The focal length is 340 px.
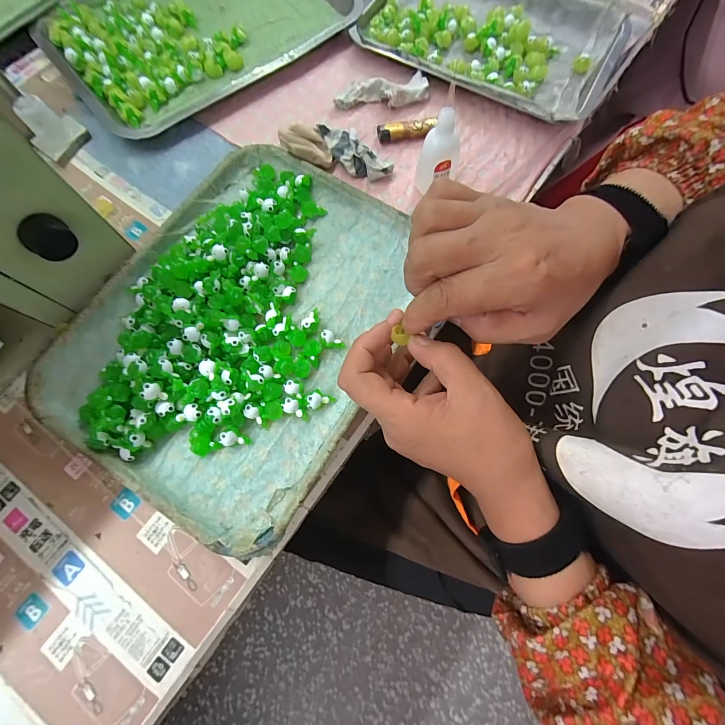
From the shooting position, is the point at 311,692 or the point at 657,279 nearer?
the point at 657,279

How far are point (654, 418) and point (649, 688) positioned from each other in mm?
142

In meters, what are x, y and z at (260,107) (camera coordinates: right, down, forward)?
(-0.120, -0.301, 0.404)

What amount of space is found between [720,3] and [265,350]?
106.9 cm

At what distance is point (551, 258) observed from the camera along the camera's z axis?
18.7 centimetres

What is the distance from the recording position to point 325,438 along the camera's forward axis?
299mm

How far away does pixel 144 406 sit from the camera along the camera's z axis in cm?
28.4

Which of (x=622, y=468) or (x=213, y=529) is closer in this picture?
(x=622, y=468)

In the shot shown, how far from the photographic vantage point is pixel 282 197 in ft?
1.169

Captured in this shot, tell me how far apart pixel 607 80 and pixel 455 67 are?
0.186 meters

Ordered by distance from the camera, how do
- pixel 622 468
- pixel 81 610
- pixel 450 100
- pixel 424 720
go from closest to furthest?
pixel 622 468
pixel 81 610
pixel 450 100
pixel 424 720

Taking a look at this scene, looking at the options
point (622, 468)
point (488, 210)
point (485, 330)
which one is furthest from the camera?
point (485, 330)

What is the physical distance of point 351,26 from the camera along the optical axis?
41.8cm

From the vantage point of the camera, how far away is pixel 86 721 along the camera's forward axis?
25.0 centimetres

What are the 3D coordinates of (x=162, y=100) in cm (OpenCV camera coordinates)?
(-23.4, -30.6, 40.1)

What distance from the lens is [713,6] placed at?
662mm

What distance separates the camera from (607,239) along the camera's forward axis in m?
0.213

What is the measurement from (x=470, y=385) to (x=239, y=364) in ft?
0.676

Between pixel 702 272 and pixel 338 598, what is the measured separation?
1.050 meters

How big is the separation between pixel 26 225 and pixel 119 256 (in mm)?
80

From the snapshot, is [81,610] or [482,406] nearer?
[482,406]

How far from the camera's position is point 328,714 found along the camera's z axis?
87.4cm

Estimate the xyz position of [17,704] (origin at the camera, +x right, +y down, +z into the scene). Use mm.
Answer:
(-254, 252, 253)
